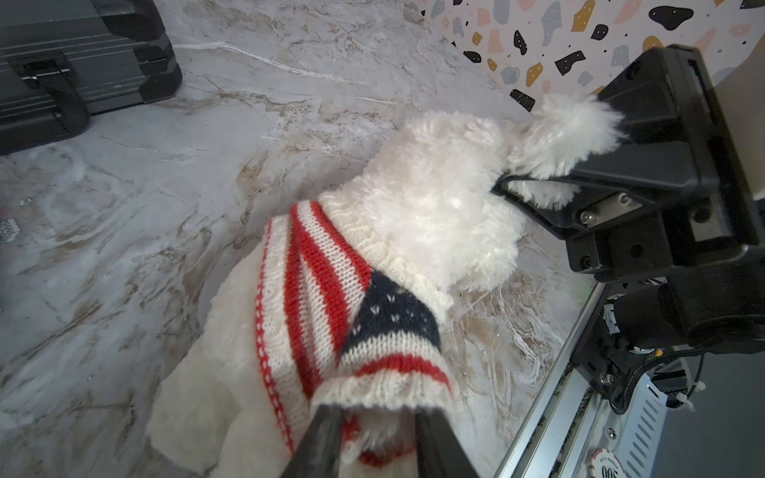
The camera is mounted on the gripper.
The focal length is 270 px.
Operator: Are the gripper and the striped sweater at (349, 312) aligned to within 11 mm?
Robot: No
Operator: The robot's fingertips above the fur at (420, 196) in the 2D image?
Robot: No
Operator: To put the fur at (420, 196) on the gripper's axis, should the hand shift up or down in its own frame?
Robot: up
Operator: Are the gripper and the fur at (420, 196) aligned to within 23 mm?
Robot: No
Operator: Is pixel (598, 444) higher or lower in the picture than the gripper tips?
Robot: Lower
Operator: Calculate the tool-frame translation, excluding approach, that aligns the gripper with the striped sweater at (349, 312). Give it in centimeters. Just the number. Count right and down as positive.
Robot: -1.0, -2.0
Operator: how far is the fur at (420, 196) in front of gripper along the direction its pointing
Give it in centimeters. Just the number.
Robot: 6.2
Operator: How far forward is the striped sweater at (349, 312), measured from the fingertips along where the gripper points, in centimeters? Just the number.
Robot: 2.3
